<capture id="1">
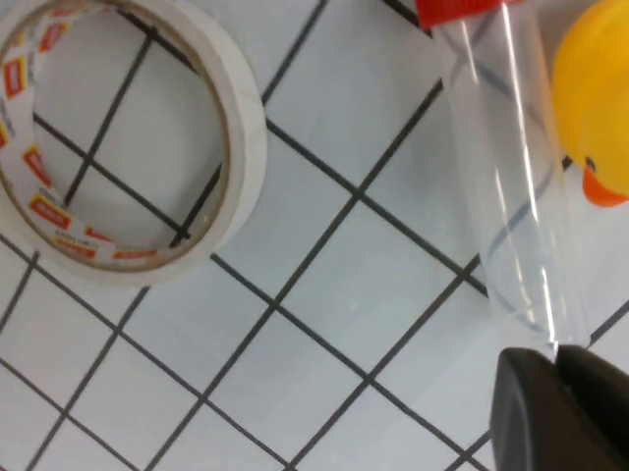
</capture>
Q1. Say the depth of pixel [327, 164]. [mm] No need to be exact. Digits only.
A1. 184

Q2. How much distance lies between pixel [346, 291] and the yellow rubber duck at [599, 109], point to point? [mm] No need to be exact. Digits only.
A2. 91

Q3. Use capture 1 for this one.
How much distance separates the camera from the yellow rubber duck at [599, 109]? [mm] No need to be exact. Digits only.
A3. 135

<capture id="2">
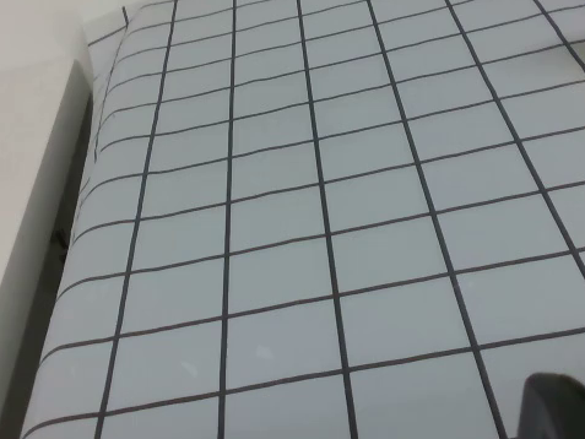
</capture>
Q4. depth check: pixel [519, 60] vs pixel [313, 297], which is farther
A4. pixel [519, 60]

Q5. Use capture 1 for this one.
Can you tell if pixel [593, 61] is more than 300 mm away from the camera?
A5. Nope

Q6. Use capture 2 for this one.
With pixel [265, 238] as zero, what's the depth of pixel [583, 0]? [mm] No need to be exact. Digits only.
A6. 107

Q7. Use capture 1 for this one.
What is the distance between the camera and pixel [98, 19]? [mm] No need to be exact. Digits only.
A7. 193

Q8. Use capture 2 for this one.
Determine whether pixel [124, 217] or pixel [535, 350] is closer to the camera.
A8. pixel [535, 350]

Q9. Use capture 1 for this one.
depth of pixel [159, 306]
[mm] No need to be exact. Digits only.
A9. 215

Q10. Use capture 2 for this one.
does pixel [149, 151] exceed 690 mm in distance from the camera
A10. Nope

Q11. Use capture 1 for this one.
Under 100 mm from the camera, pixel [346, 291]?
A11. Nope

